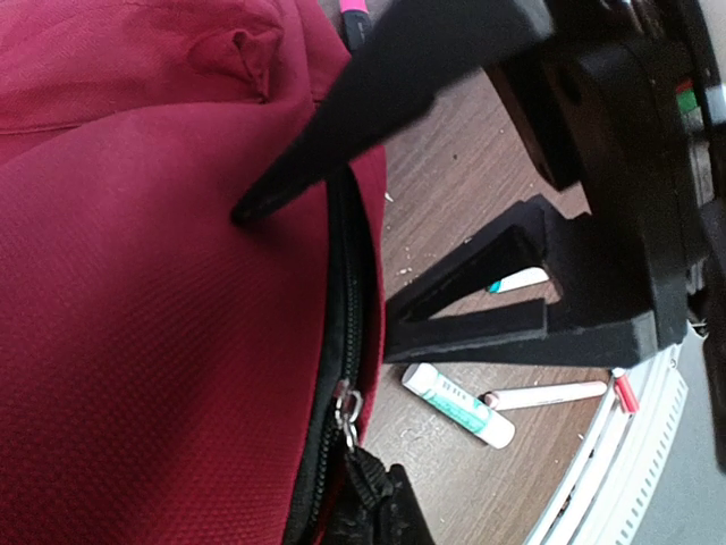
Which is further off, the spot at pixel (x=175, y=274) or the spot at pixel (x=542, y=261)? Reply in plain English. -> It's the spot at pixel (x=542, y=261).
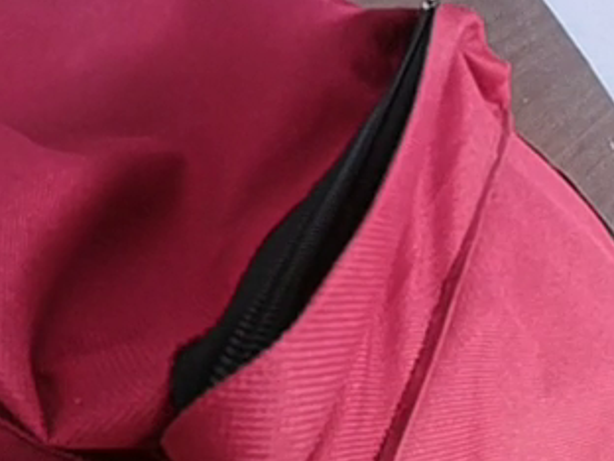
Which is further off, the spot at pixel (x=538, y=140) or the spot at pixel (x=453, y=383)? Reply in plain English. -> It's the spot at pixel (x=538, y=140).
